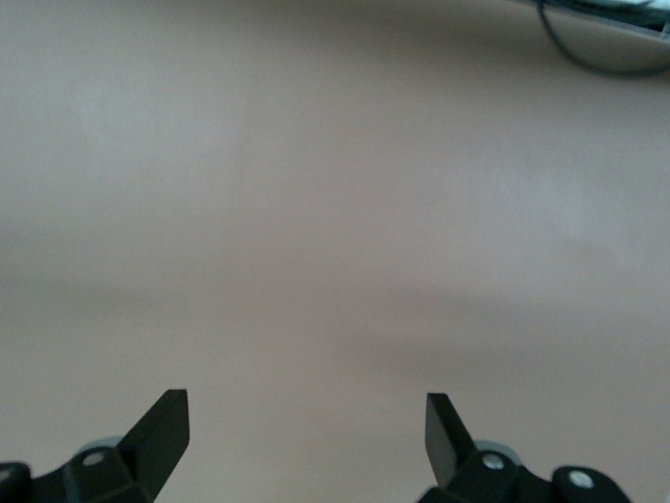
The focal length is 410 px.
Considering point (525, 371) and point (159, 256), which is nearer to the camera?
point (159, 256)

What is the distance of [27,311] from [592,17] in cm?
84.2

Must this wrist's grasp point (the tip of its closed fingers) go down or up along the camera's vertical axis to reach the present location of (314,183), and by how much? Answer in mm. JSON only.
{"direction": "up", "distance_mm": 151}

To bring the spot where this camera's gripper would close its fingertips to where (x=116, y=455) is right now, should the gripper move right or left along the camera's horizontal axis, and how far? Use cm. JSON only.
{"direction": "left", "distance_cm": 5.0}

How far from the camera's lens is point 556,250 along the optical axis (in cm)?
57.2

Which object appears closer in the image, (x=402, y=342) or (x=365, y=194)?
(x=365, y=194)

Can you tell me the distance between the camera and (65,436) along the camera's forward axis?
0.57 meters

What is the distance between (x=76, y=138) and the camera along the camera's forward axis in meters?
0.51

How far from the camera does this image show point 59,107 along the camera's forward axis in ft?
1.64

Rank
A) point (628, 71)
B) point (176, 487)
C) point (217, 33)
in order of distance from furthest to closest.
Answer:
point (176, 487) > point (628, 71) > point (217, 33)

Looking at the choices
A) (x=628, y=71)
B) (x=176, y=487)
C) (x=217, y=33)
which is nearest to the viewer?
(x=217, y=33)

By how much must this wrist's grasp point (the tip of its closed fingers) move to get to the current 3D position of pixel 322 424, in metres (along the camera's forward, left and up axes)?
(0.425, 0.011, -0.191)

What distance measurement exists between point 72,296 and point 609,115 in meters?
0.77

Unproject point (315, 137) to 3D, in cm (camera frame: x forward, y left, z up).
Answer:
(52.7, 2.9, 15.0)

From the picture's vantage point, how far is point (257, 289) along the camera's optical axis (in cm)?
55.1

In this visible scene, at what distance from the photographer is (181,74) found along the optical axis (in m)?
0.50

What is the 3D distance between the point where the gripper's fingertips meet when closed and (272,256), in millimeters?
393

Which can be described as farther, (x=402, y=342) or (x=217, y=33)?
(x=402, y=342)

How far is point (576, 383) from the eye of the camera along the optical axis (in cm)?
60.6

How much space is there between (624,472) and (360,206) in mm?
594

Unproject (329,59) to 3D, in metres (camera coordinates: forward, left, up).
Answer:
(0.513, 0.011, 0.246)

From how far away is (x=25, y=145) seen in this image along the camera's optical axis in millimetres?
505

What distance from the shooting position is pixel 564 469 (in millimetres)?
100

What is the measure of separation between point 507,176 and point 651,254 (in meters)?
0.25

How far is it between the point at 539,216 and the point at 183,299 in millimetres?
504

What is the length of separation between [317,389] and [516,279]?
324mm

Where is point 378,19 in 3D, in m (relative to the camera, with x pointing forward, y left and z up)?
(0.510, -0.052, 0.296)
